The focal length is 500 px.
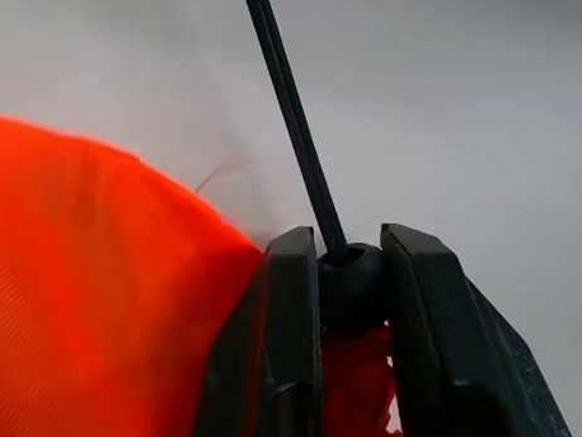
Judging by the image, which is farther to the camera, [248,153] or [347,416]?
[248,153]

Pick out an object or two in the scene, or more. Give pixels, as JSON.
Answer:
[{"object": "black cord bead", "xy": [350, 272]}]

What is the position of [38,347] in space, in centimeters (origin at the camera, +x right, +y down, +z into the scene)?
(-4.0, 2.0, 8.0)

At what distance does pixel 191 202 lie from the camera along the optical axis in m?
0.10

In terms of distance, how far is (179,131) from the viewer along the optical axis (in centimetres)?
11.5

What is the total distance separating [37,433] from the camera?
2.91 inches

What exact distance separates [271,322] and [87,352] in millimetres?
34

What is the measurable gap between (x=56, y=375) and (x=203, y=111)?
6.7cm

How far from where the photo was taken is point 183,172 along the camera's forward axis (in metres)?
0.11

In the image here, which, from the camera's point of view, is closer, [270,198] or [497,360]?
[497,360]

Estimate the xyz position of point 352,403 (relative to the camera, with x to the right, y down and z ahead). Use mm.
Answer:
(10, 31, 84)

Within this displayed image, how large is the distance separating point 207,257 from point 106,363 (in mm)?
27

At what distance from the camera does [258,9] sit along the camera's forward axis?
0.336 ft

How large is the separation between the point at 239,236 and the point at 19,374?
0.149 ft

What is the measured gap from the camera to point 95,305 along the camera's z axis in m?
0.09

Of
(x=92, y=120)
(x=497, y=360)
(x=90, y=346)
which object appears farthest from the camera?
(x=92, y=120)

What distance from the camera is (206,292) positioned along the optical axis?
0.10m

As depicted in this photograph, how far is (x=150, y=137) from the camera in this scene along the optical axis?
11.2cm
